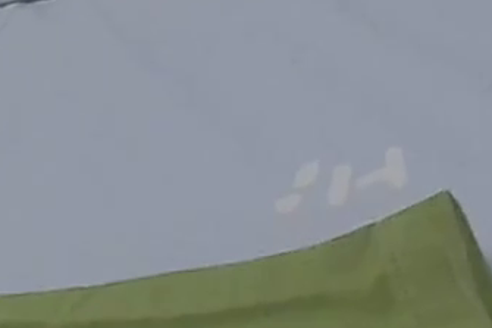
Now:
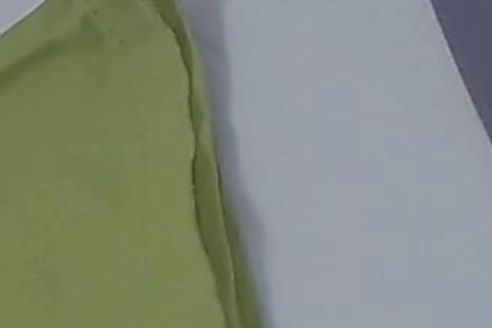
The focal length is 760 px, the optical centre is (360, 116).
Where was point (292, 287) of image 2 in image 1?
out of view
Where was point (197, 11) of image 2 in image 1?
out of view
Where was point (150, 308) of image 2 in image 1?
out of view
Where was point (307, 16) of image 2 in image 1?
out of view
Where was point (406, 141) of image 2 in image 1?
out of view
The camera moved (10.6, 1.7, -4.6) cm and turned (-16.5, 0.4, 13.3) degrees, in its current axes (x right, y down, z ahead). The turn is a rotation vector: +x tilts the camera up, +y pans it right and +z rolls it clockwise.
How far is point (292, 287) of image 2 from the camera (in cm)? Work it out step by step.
Same point in image 1: out of view, so can't triangulate
Estimated depth ≈ 20.8 cm
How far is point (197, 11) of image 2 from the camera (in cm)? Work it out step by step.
Same point in image 1: out of view, so can't triangulate
Estimated depth ≈ 28.0 cm
